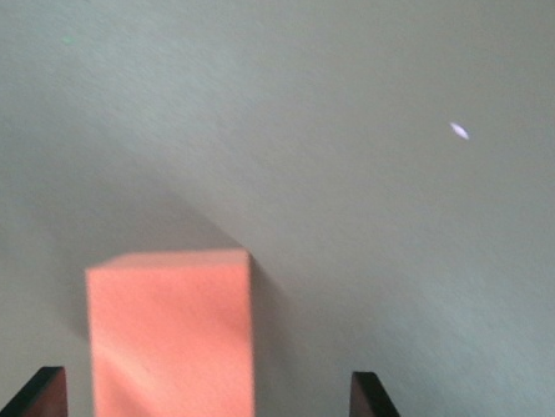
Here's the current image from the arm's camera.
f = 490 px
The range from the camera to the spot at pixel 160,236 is 23.3 centimetres.
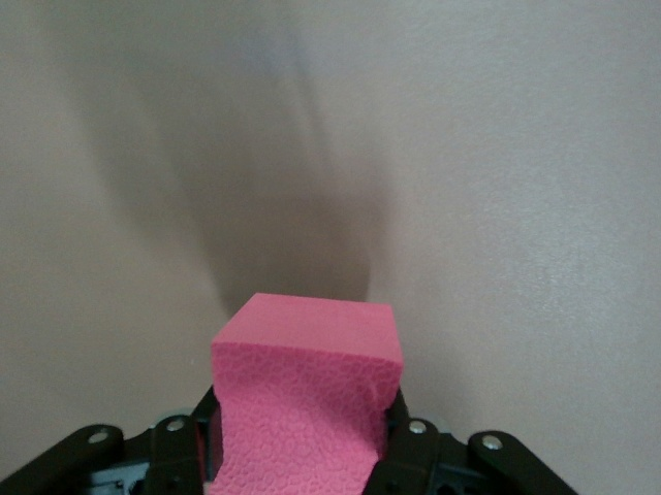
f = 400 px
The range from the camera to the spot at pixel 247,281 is 21.5 centimetres.
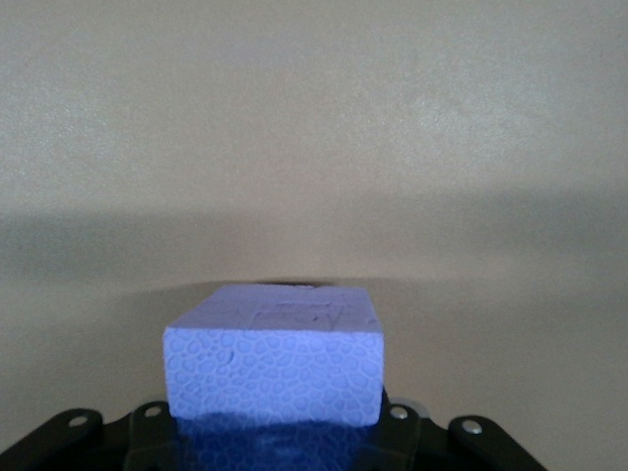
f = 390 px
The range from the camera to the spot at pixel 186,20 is 16.3 centimetres.
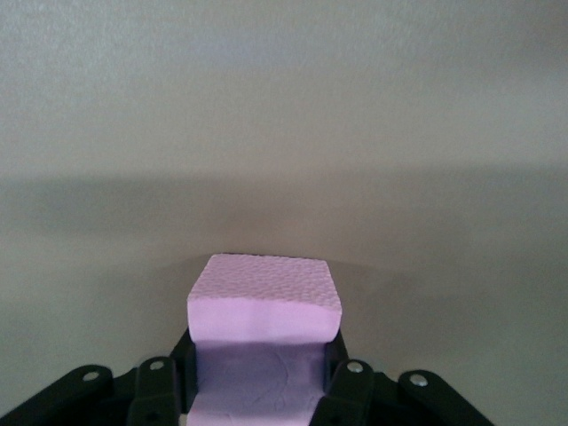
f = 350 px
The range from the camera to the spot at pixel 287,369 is 13.1 centimetres.
